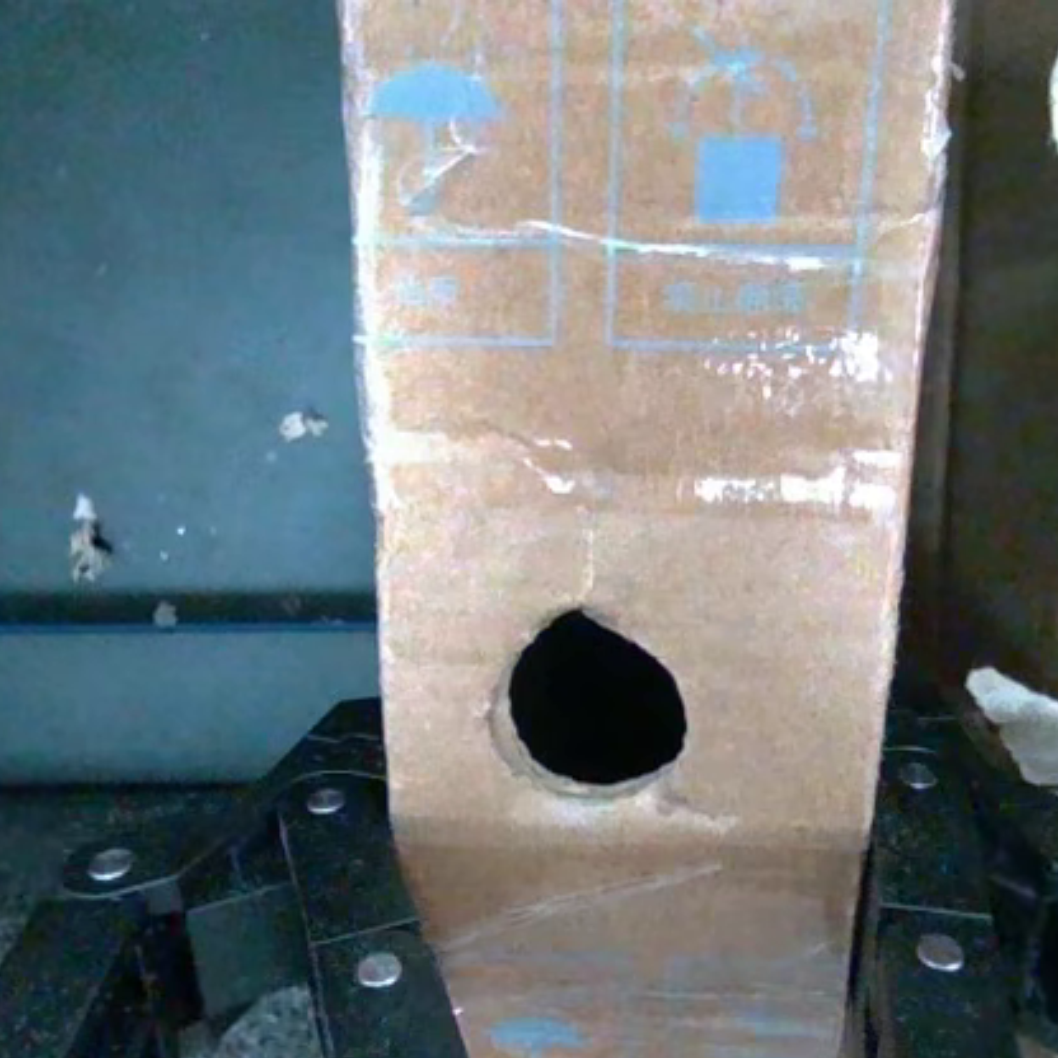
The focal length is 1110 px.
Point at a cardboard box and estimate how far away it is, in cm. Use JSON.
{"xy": [649, 459], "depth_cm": 10.0}
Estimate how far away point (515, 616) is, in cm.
10.5
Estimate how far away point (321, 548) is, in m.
0.32
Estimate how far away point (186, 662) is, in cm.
30.4
